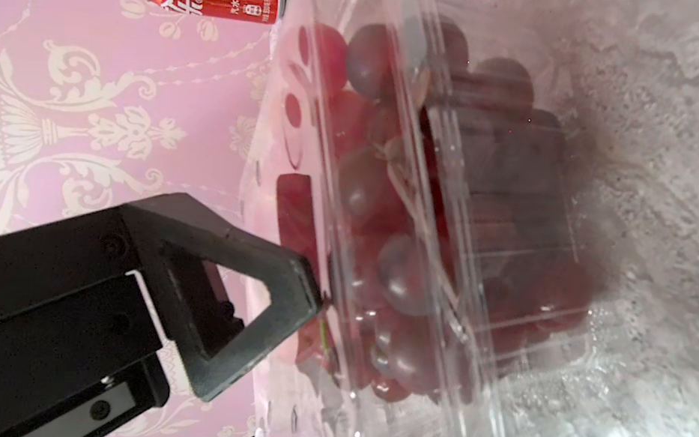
| lens-to-spot at column 326, row 168 distance | 13.8 cm |
| depth reading for the spot at column 74, row 127 | 66.1 cm |
| the spot at column 68, row 25 distance to camera | 64.3 cm |
